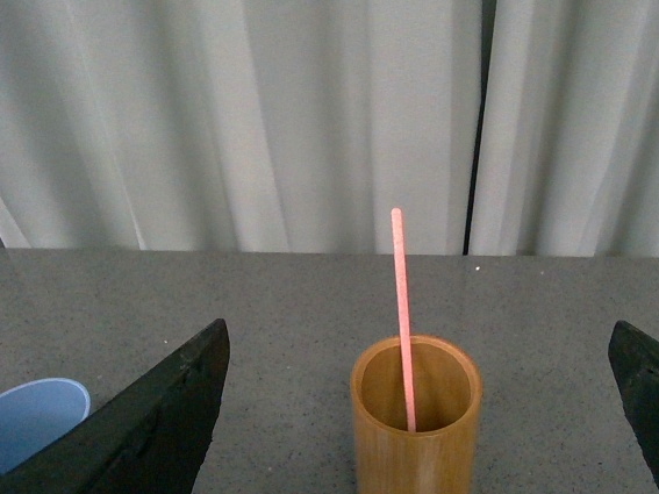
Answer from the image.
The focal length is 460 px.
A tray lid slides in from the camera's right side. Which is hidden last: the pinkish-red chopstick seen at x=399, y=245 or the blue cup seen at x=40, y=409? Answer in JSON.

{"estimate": "the blue cup"}

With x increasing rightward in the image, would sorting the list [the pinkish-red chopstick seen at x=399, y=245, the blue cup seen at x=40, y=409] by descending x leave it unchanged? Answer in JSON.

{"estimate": "yes"}

